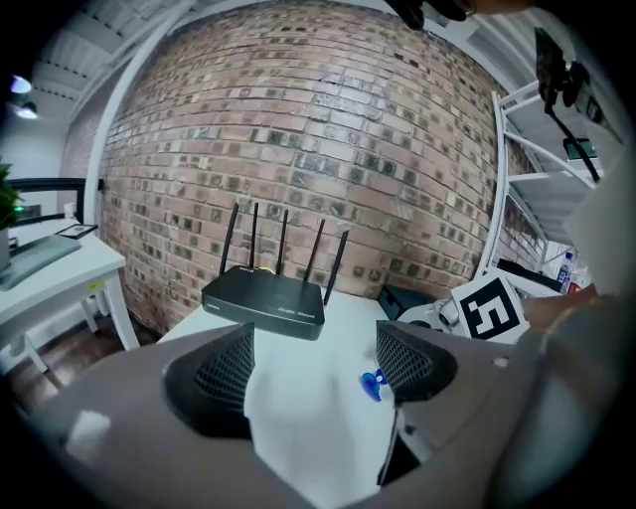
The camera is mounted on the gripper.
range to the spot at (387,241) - 0.470 m
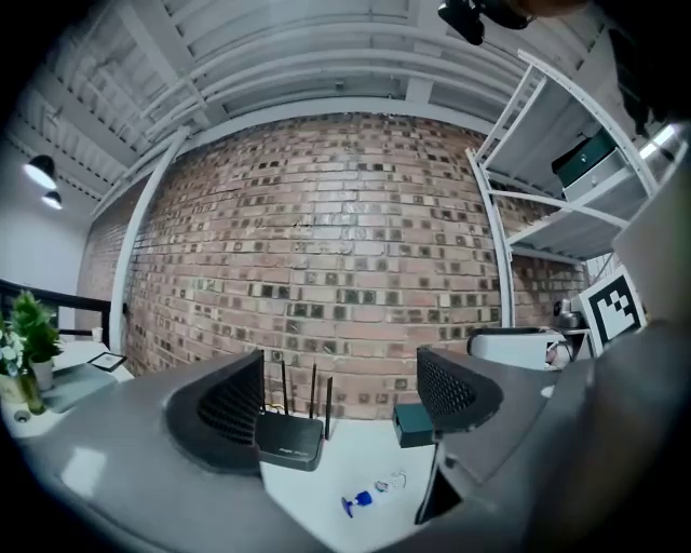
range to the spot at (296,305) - 0.562 m
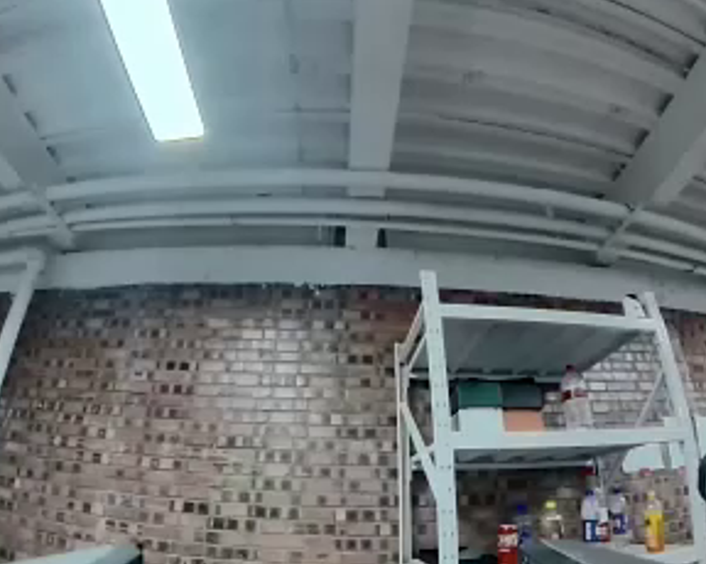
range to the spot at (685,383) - 1.737 m
